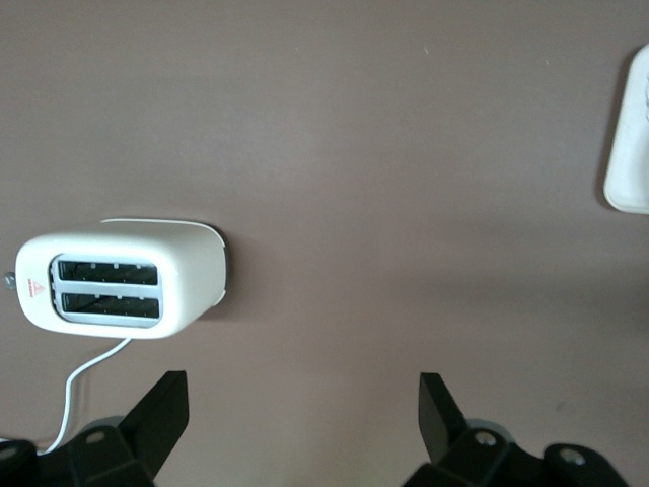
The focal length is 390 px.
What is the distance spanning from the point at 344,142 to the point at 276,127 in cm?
10.4

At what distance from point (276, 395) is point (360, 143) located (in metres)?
0.427

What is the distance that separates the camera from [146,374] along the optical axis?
0.669 m

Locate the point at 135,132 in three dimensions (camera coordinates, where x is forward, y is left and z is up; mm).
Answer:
(603, 297, 178)

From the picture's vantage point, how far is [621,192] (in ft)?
1.814

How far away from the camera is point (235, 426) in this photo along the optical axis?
26.36 inches

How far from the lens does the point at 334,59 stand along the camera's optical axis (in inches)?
22.08

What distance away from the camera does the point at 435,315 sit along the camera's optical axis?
1.993ft

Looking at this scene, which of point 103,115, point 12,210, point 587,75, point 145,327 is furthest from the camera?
point 12,210

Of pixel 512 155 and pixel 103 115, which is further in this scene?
pixel 103 115

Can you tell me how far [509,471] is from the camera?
0.097 m

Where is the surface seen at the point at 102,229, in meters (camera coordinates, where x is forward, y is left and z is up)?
(0.525, 0.302, 0.024)

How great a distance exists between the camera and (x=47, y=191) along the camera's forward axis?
24.83 inches

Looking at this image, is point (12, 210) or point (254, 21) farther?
point (12, 210)

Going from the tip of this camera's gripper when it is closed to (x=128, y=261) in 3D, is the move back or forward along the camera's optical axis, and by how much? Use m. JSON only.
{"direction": "forward", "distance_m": 0.304}

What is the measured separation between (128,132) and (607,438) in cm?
89.1

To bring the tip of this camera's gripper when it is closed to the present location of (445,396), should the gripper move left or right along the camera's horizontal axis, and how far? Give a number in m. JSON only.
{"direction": "right", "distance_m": 0.050}

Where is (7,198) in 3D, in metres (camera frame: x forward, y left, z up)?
(0.639, 0.525, 0.081)

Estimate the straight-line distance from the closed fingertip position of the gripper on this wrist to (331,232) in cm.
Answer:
44.6

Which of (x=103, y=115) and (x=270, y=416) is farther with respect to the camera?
(x=270, y=416)

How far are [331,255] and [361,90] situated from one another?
0.245m

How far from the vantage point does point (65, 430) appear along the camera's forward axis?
0.697 metres

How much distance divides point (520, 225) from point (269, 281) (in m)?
0.389

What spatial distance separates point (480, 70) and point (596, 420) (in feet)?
1.850

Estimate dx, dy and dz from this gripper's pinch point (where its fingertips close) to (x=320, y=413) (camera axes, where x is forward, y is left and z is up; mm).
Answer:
(487, 1, -213)

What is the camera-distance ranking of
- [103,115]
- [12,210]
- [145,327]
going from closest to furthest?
1. [145,327]
2. [103,115]
3. [12,210]

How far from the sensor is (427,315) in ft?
1.997
